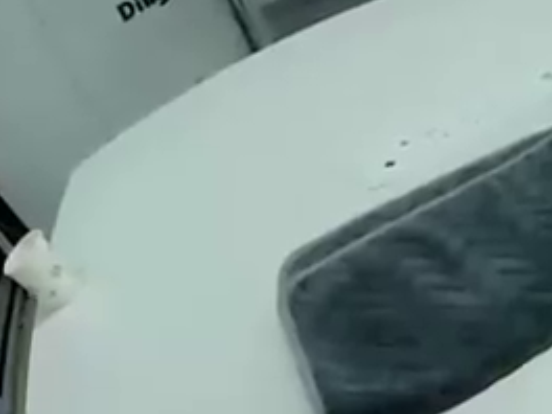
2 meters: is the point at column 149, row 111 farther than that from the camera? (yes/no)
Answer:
Yes
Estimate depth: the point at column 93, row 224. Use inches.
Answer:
25.4 inches
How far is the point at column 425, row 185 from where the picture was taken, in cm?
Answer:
37.3 centimeters
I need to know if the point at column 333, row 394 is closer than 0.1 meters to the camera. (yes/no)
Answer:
No
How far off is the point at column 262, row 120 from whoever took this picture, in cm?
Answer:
63.3 centimeters
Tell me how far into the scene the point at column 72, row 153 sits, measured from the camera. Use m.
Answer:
2.453 meters
